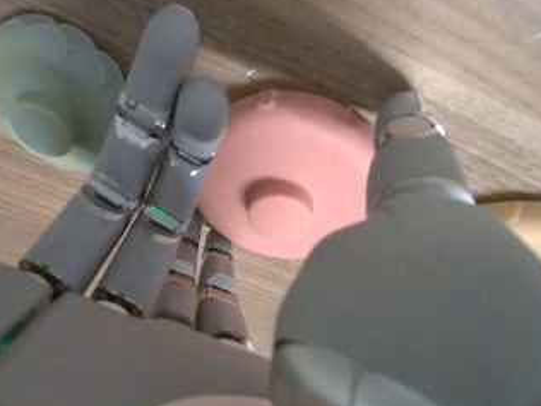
Which is farther from the spot the photo was taken from, pixel (538, 240) or pixel (384, 31)? Answer in a sentence. Answer: Pixel (538, 240) is deeper.
Would pixel (19, 79) be more than 290 millimetres from the camera in this shot? (Y/N) Answer: N
What's the z-distance of pixel (437, 59) from the camera? (Unit: mm) No need to be exact. Tell me briefly. Answer: About 135 millimetres from the camera.
depth of pixel (267, 292)
(Unit: mm) No need to be exact. Tell me briefly. Answer: Roughly 252 millimetres.
For this image, determine the depth of pixel (490, 57). (Unit: mm) No need to be exact. Answer in a sentence. Answer: It's 134 millimetres away.
how far is pixel (437, 59) from pixel (267, 292) in real life
(Unit: mm) No need to be exact. Tell me briefly. Answer: Around 162 millimetres.
Pixel (413, 79) is how far from the camera? (Unit: mm) No need to be exact. Answer in a sentence. Answer: I'd estimate 141 millimetres.
Quick check: how far is pixel (490, 57) from pixel (384, 31)? (Unit: mm) No need to be exact. Answer in a sentence. Answer: My estimate is 33 millimetres.
